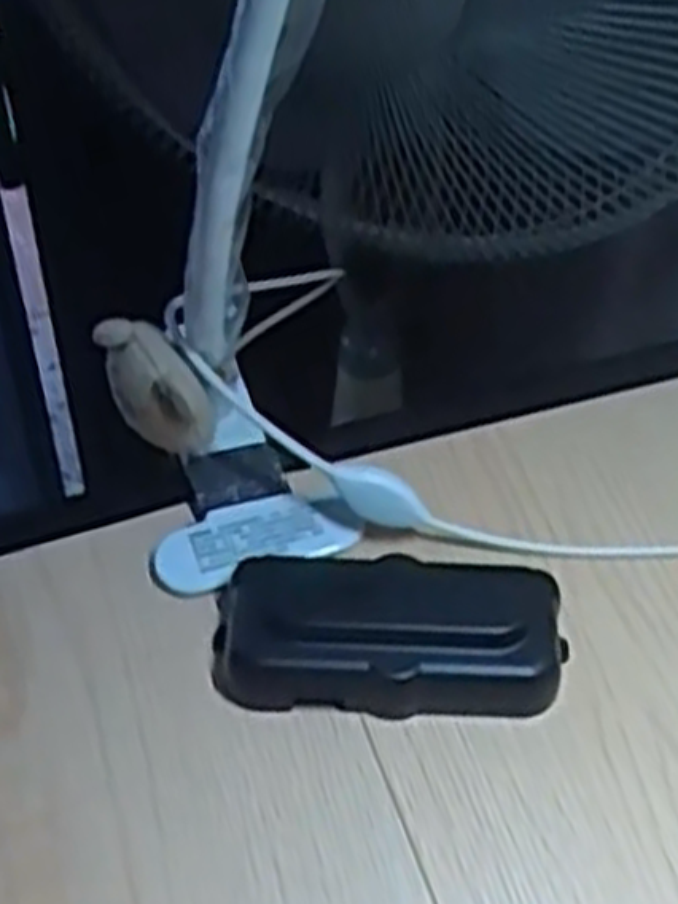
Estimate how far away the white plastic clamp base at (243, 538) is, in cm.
43.4
